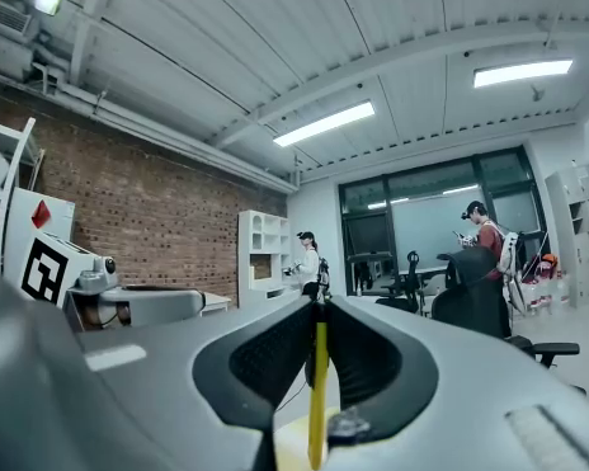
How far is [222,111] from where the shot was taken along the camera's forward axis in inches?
75.57

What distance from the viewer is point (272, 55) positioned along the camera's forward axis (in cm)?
121.3

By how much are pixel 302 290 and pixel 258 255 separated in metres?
0.942

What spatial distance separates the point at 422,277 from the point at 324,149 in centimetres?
264.0

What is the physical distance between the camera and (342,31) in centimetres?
94.2

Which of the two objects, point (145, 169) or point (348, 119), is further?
point (145, 169)

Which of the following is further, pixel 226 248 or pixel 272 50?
pixel 226 248

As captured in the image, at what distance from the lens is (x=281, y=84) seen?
1553 millimetres

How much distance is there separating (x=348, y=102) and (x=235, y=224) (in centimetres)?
230.6

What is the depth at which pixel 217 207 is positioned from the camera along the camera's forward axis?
8.857ft

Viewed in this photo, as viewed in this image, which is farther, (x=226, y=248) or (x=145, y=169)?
(x=226, y=248)

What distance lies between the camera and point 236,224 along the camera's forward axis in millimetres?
2941

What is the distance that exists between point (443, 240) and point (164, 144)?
4108 millimetres

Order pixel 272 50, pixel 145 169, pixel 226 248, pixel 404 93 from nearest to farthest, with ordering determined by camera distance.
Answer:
1. pixel 272 50
2. pixel 404 93
3. pixel 145 169
4. pixel 226 248

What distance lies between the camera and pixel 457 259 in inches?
22.20

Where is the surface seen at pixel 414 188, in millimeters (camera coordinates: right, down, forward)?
(2048, -760, 2807)

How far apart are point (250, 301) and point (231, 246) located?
0.828m

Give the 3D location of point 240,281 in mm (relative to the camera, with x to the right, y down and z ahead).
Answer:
(-782, 668, 2794)

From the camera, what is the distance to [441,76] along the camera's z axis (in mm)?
1170

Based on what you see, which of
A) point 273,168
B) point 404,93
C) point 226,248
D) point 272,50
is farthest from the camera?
point 273,168

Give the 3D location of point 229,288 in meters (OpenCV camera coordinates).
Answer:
(-0.942, 0.776, 2.753)

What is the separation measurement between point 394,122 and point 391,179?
1.207 metres

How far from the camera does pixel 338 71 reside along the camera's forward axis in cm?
130.0
